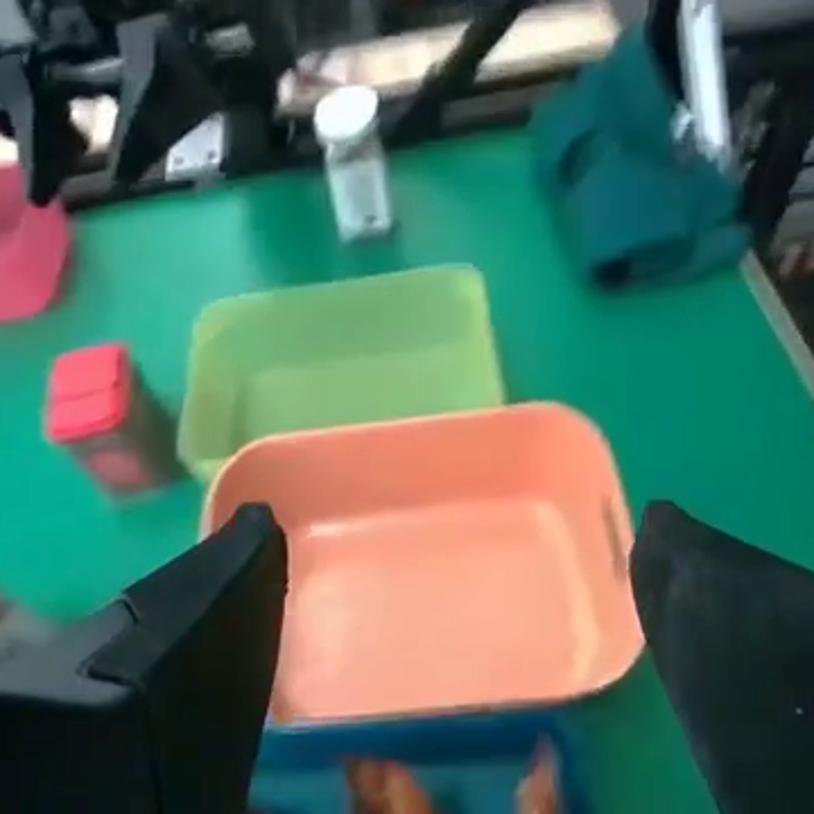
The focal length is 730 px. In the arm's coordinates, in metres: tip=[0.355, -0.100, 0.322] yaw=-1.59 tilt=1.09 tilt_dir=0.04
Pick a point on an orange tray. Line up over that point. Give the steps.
Orange tray: pixel (455, 512)
Spot straight below the gripper: below the picture
Gap right in the picture ≈ -0.004 m
Gap up in the picture ≈ 0.200 m
Picture right, in the arm's axes = (cos(yaw), sin(yaw)) = (cos(-1.59), sin(-1.59)) = (-0.019, -1.000)
Picture up, in the arm's axes = (-sin(yaw), cos(yaw)) = (1.000, -0.019)
Move = gap right * picture right + gap up * picture up = -0.004 * (-0.019, -1.000) + 0.200 * (1.000, -0.019) = (0.200, 0.000) m
Goal = tip + move = (0.355, -0.100) + (0.200, 0.000) = (0.555, -0.100) m
Distance to move = sqrt(0.200^2 + 0.000^2) = 0.200 m
Already lined up (within 0.02 m)? 0.200 >= 0.02, so no
